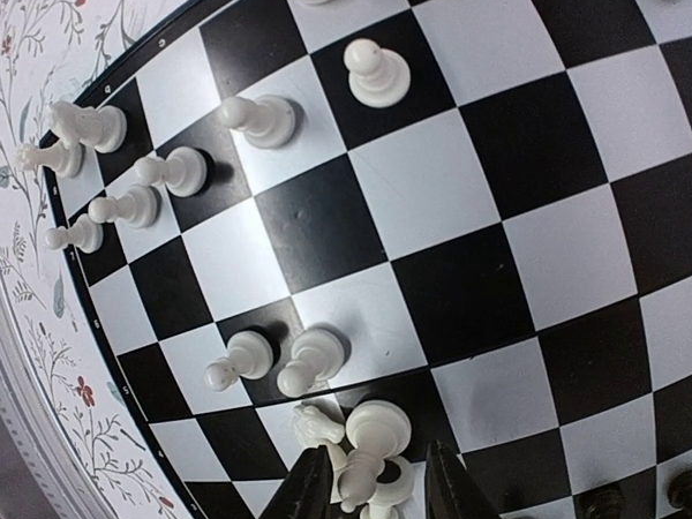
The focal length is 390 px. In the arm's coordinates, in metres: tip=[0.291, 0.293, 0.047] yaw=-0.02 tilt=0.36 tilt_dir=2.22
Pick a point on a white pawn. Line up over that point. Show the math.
White pawn: at (370, 59)
Where the gripper would land: (385, 435)
Offset right in the image: about 0.001 m
Offset up in the image: about 0.096 m
Image right, in the arm's axes = (cos(yaw), sin(yaw)) = (cos(-0.02), sin(-0.02)) = (1.000, -0.020)
Image up, in the arm's axes = (-sin(yaw), cos(yaw)) = (0.020, 1.000)
Move = offset right * image right + offset up * image up = 0.001 * (1.000, -0.020) + 0.096 * (0.020, 1.000) = (0.003, 0.096) m
Target = tip + move = (0.291, 0.293) + (0.003, 0.096) = (0.294, 0.389) m
Length of the move = sqrt(0.003^2 + 0.096^2) = 0.096 m
Lined up before moving (within 0.02 m)? 0.096 >= 0.02, so no
